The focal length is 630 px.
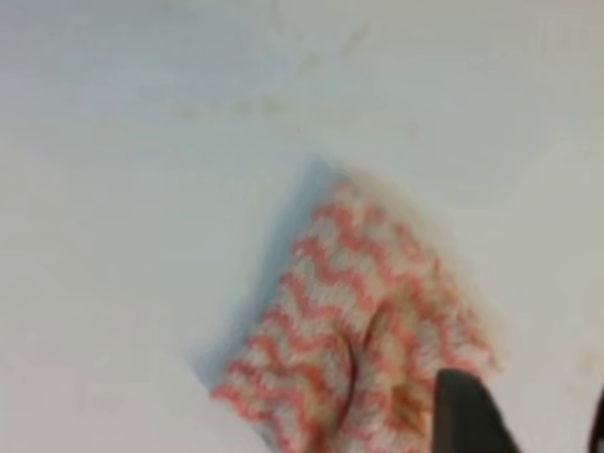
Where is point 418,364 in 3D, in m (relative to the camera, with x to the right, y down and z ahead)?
(0.053, 0.063, 0.287)

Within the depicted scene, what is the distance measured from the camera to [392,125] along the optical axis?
0.300m

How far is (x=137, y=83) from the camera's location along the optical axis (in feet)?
0.985

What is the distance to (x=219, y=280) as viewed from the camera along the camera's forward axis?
0.293 metres

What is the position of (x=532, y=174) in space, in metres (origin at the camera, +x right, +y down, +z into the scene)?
(0.106, -0.024, 0.299)

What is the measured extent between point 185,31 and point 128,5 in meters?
0.030

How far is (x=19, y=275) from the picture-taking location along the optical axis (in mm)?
292

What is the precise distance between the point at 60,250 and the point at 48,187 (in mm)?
30

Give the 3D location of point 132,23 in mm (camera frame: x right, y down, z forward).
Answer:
(-80, -96, 302)

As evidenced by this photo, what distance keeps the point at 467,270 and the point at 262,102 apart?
0.124 m

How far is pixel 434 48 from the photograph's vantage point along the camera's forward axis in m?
0.302

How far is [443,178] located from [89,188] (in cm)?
16.6

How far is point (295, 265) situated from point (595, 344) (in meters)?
0.142

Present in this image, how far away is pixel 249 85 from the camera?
11.85 inches

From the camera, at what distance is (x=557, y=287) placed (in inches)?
11.60

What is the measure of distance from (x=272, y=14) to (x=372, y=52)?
0.051 m

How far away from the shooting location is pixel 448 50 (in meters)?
0.302

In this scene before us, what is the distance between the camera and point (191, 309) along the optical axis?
292mm
